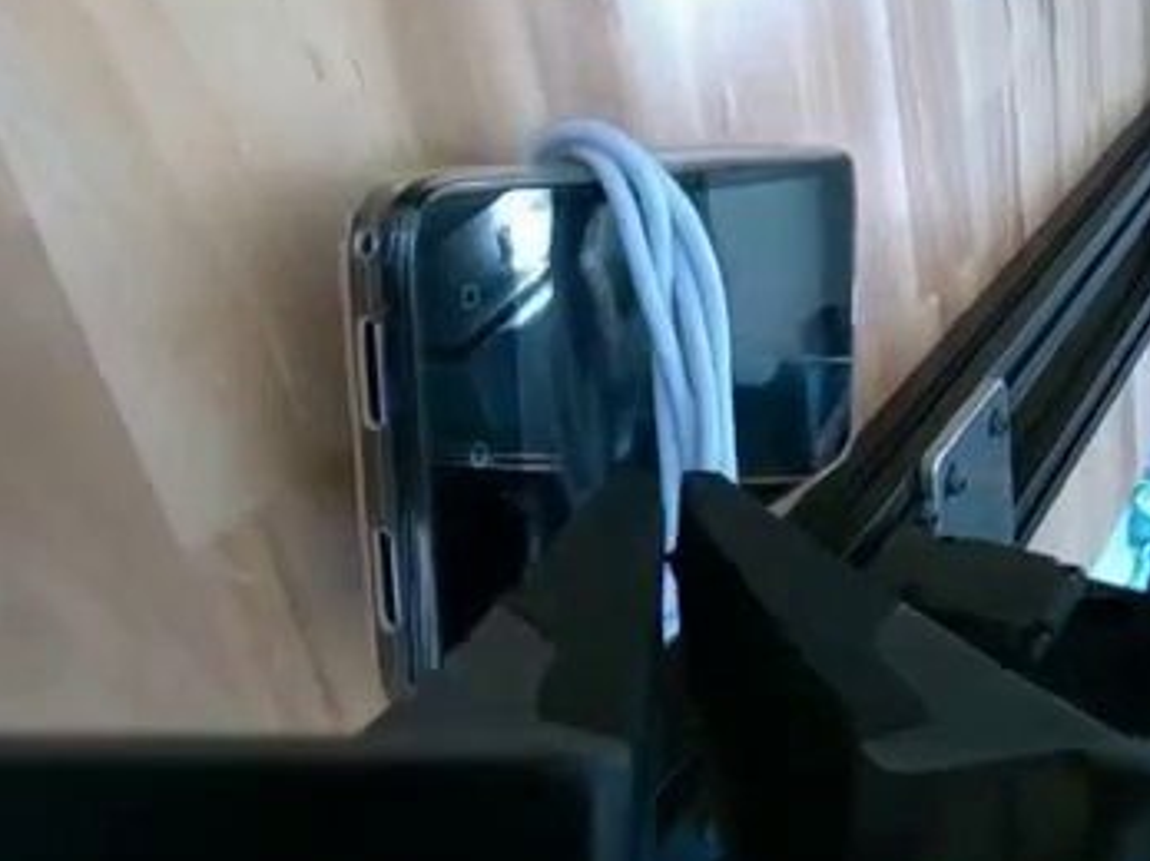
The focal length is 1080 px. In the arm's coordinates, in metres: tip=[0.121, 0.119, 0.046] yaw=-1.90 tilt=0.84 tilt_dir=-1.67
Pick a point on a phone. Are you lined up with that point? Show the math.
Phone: pixel (498, 349)
Where the gripper would land if lowered vertically: (430, 446)
Offset right in the image: about 0.010 m
Offset up in the image: about 0.012 m
Image right, in the arm's axes = (cos(yaw), sin(yaw)) = (cos(-1.90), sin(-1.90)) = (-0.323, -0.946)
Image up, in the arm's axes = (-sin(yaw), cos(yaw)) = (0.946, -0.323)
Move = offset right * image right + offset up * image up = 0.010 * (-0.323, -0.946) + 0.012 * (0.946, -0.323) = (0.008, -0.013) m
Target = tip + move = (0.121, 0.119) + (0.008, -0.013) = (0.129, 0.106) m
Distance to move = sqrt(0.008^2 + (-0.013)^2) = 0.015 m
Lined up (within 0.02 m)? 0.015 < 0.02, so yes
